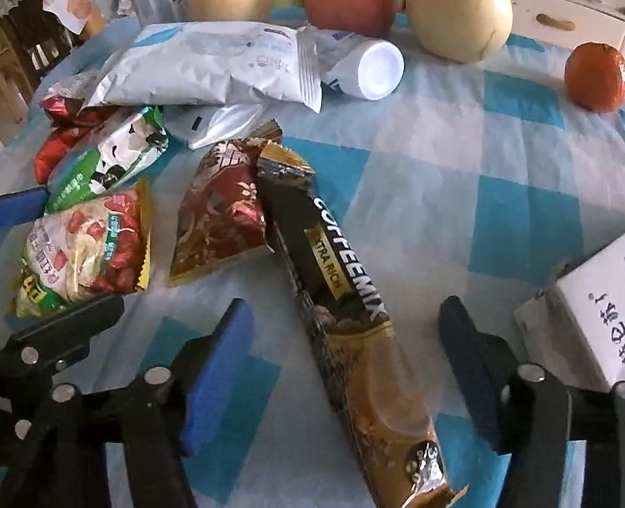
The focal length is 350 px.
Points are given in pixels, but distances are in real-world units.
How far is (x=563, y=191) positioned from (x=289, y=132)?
0.152 m

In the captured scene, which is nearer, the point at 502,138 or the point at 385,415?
the point at 385,415

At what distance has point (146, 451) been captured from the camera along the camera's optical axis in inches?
2.17

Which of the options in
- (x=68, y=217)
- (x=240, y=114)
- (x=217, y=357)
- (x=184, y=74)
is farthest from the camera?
(x=240, y=114)

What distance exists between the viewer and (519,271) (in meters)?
0.126

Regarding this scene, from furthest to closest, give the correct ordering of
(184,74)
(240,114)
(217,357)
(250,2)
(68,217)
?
(250,2) → (240,114) → (184,74) → (68,217) → (217,357)

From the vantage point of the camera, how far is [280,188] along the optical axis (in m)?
0.141

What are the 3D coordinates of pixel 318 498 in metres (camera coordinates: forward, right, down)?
(0.095, 0.000, 0.080)

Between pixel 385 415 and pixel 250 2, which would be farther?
pixel 250 2

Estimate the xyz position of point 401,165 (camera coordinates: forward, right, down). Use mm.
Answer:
(164, 43, -43)

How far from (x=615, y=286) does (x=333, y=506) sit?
0.114 m

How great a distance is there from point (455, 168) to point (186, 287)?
0.448 feet

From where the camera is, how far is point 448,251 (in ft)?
0.447

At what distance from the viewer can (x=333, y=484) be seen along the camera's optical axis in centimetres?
9.7

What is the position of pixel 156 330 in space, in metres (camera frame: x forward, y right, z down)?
(0.135, -0.065, 0.033)

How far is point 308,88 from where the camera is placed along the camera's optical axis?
175 millimetres

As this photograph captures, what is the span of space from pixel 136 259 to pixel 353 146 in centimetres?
12.0

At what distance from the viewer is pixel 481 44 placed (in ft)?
0.609

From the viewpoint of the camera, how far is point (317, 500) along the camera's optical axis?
0.310 ft

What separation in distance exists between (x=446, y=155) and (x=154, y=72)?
6.35 inches

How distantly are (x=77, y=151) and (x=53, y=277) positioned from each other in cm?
8.2

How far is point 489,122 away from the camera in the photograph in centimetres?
17.4

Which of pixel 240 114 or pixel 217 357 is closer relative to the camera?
pixel 217 357
